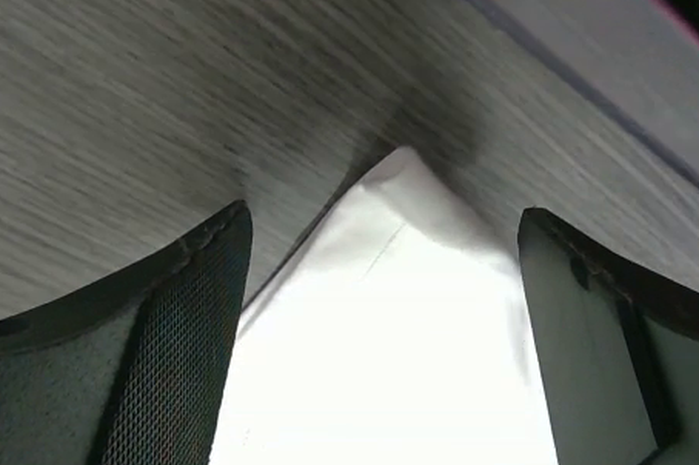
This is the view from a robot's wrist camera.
Query: gap between jaw tips and the cloth near (382, 393)? Answer in cm. No need to be exact.
Result: 7 cm
